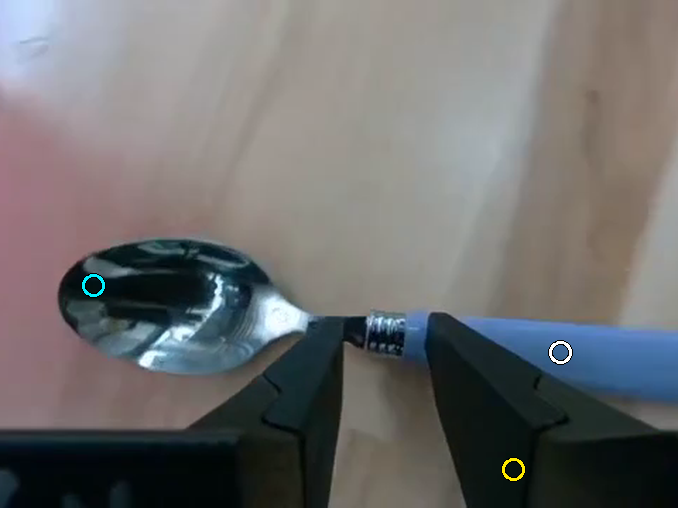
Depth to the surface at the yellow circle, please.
approx. 2.6 inches
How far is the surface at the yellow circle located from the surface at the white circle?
approx. 1.9 inches
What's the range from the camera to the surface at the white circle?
approx. 4.1 inches
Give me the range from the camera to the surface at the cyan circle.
approx. 4.2 inches
